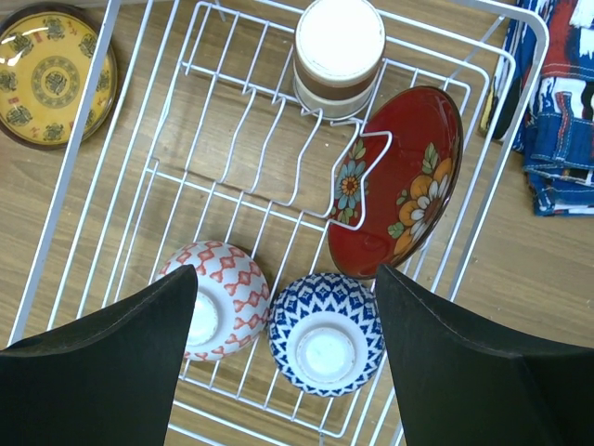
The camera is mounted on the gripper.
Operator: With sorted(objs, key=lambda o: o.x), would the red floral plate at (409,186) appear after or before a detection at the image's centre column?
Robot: After.
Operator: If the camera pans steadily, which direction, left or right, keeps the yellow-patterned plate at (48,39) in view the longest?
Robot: Left.
